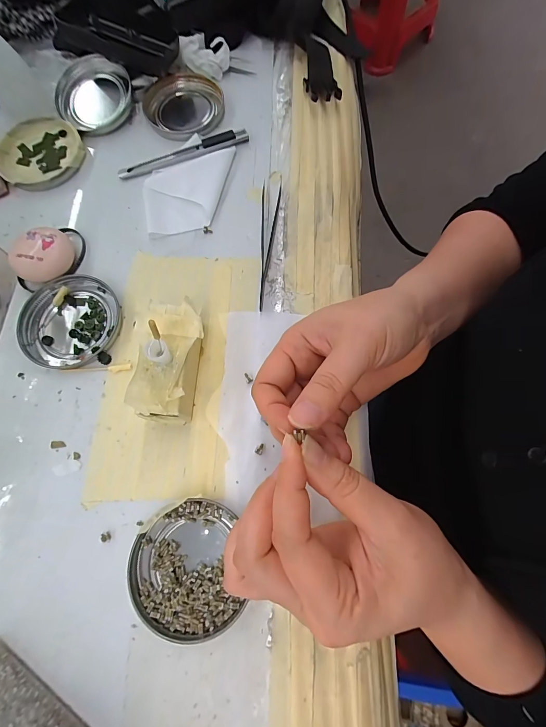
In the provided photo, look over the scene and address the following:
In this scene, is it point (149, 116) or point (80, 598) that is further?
point (149, 116)

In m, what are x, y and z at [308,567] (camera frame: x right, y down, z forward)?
(0.015, 0.085, 0.136)

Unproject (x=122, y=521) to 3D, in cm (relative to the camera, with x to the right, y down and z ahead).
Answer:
(-10.4, 10.9, 22.4)

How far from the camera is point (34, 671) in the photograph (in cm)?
20.0

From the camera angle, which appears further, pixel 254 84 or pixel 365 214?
pixel 365 214

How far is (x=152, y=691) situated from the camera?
0.20 meters

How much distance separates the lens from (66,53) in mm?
333

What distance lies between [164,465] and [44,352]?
0.444ft

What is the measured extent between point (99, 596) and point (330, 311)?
237 mm

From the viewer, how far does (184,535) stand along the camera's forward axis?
220mm

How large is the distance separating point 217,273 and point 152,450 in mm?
151

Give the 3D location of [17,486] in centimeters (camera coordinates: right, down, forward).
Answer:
(-18.4, 8.9, 23.3)

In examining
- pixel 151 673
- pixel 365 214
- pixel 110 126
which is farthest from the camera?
pixel 365 214

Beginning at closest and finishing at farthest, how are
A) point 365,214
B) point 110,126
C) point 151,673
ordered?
point 151,673 → point 110,126 → point 365,214

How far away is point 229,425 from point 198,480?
0.04 m

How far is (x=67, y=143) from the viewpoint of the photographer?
12.53 inches

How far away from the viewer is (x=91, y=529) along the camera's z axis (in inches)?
8.77

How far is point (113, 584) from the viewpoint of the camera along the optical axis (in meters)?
0.21

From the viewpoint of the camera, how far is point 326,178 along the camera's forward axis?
0.957 ft

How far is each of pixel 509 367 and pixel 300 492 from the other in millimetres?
149

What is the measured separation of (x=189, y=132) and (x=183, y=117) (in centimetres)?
3.8

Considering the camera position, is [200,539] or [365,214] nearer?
[200,539]

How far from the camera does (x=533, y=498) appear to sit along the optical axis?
0.560 ft
